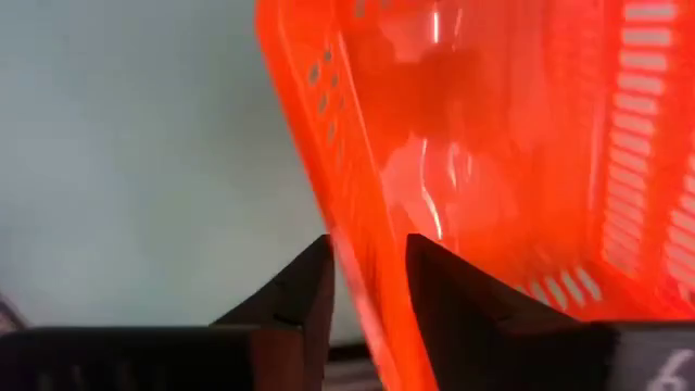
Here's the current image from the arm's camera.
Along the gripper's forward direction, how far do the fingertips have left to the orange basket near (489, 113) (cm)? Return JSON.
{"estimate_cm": 3.4}

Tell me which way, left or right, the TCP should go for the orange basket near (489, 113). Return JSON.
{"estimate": "right"}

